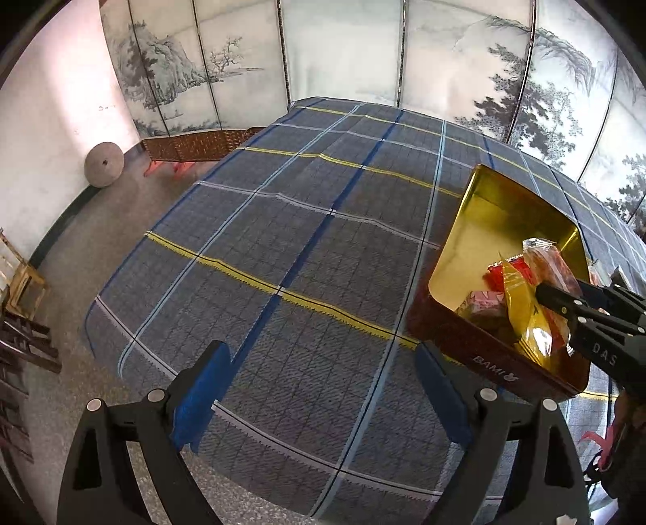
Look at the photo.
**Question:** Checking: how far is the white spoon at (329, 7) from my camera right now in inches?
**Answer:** not in view

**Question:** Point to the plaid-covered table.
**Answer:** (283, 242)

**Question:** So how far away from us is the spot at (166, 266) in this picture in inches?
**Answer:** roughly 9.1 inches

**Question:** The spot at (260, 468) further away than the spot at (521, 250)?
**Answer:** no

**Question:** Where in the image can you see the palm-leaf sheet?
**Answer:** not in this picture

